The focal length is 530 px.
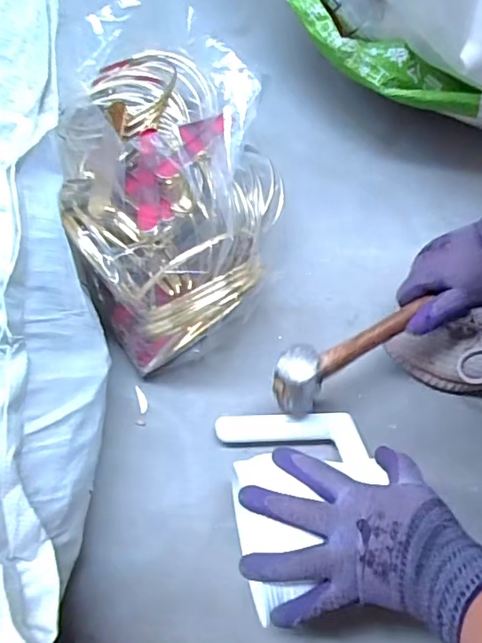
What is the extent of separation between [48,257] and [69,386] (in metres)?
0.11

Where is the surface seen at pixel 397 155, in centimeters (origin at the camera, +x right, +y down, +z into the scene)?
(20.8, -22.1, 70.0)

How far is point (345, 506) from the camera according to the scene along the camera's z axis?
426mm

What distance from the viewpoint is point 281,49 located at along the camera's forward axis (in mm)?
756

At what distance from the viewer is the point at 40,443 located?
1.391 feet

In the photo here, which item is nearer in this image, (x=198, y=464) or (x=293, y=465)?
(x=293, y=465)

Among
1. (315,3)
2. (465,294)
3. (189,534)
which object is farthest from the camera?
(315,3)

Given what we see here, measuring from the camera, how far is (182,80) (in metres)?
0.66

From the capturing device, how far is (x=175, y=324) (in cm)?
50.7

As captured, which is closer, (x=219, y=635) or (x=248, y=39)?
(x=219, y=635)

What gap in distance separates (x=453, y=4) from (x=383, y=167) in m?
0.21

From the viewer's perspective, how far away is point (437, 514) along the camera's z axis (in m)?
0.41

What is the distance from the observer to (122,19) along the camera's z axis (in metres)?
0.63

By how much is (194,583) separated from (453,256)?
407 mm

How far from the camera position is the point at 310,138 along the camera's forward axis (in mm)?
685

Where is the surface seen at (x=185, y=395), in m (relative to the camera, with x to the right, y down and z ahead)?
(-0.061, 0.082, 0.603)

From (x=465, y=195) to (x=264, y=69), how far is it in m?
0.32

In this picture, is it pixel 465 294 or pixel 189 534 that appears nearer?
pixel 465 294

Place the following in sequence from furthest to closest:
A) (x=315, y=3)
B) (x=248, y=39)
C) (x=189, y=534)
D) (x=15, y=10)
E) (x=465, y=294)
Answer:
(x=248, y=39) > (x=315, y=3) > (x=189, y=534) > (x=465, y=294) > (x=15, y=10)

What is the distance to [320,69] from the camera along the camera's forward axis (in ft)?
2.41

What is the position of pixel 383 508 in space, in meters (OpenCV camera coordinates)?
(0.111, 0.144, 0.421)

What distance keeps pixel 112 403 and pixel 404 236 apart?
405 millimetres

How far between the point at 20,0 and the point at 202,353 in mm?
369
